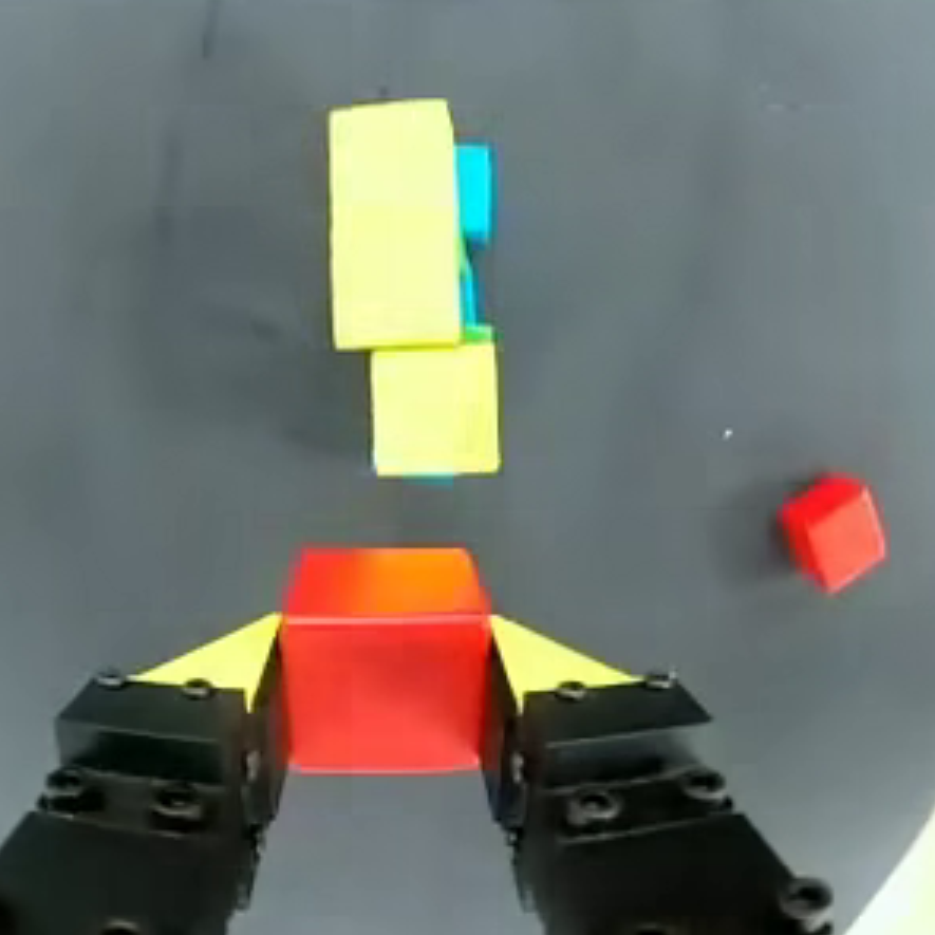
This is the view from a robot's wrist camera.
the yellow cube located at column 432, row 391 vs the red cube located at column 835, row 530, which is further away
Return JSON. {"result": "red cube"}
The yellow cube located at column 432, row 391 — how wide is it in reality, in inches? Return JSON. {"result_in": 1.1}
